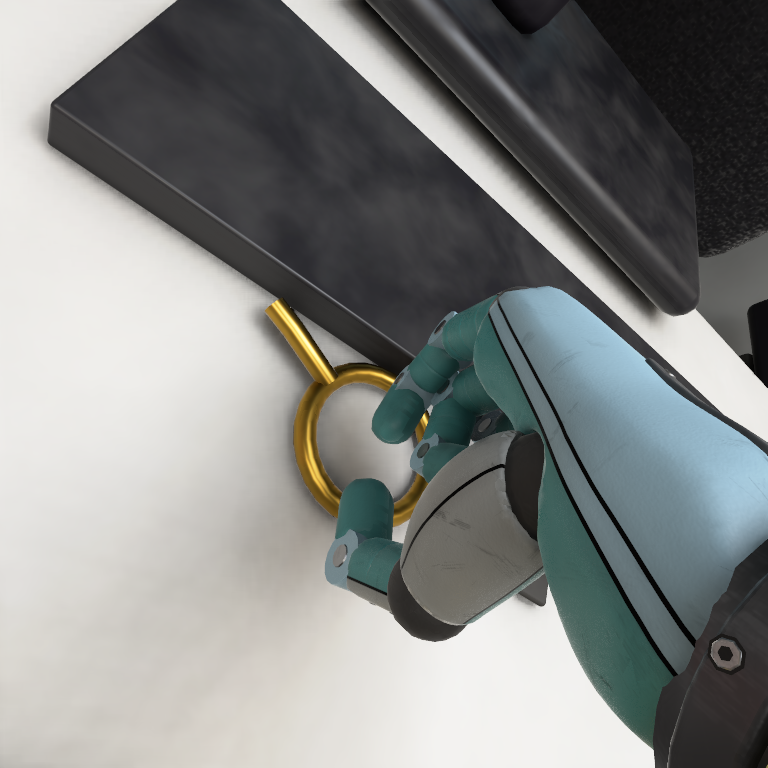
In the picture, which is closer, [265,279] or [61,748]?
[61,748]

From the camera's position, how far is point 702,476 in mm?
71

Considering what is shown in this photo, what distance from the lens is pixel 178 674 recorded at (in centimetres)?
16.3

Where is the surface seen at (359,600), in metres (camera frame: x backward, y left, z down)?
(-0.208, 0.010, 0.089)

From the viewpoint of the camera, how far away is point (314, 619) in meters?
0.19

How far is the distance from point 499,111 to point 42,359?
1.063ft

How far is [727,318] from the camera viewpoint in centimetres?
121.1

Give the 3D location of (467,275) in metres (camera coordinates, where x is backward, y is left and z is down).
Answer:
(-0.284, -0.047, -0.061)

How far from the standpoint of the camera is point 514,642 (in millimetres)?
248

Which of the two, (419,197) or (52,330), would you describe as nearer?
(52,330)

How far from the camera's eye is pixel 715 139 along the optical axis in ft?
2.98

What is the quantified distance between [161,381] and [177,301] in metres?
0.04

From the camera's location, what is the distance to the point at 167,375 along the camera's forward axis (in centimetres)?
19.1

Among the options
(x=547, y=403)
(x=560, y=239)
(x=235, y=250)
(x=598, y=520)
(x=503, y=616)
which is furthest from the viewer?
(x=560, y=239)

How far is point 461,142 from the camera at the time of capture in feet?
1.21

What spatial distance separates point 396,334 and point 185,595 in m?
0.14

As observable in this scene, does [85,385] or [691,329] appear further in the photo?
[691,329]

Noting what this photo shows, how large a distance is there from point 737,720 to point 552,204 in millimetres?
425

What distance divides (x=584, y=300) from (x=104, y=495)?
31.5 centimetres

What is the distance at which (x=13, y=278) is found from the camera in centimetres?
17.1

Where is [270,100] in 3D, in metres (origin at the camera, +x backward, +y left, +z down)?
(-0.237, 0.054, -0.134)

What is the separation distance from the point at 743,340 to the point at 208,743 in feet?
4.37

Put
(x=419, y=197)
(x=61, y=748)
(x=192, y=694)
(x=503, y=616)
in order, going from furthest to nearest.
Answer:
(x=419, y=197) > (x=503, y=616) > (x=192, y=694) > (x=61, y=748)
